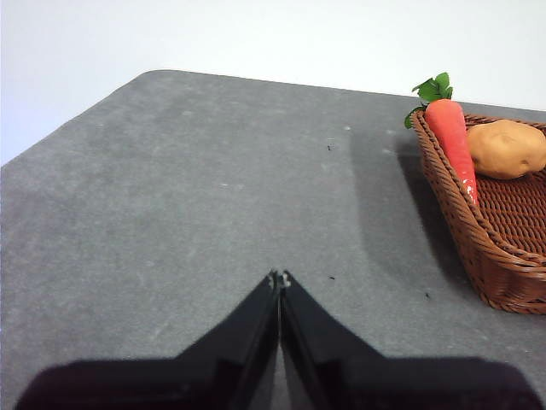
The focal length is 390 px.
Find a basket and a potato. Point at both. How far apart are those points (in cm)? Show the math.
Basket: at (505, 222), depth ≈ 37.2 cm
Potato: at (507, 149), depth ≈ 40.9 cm
Gap across the image ≈ 7.9 cm
Depth gap = 40.9 - 37.2 = 3.7 cm
Straight-line distance = √(gap across the image² + depth gap²) = √(7.9² + 3.7²) = 8.7 cm
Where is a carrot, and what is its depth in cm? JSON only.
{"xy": [444, 117], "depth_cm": 42.5}
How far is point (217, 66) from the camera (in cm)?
71.9
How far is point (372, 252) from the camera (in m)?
0.335
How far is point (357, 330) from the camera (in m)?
0.264
